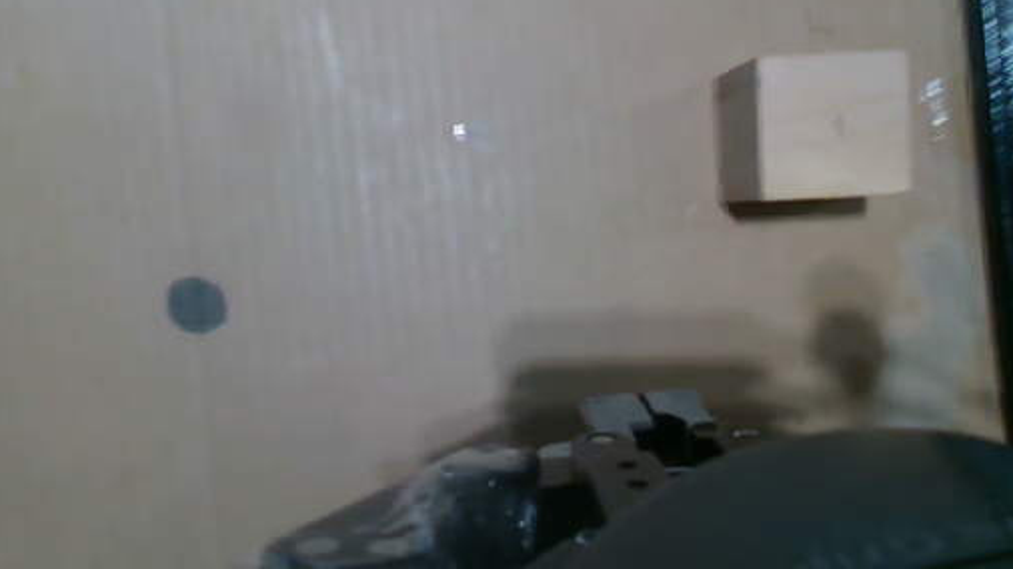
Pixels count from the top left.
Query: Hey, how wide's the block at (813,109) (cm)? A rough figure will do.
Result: about 6 cm
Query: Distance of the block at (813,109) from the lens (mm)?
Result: about 302 mm
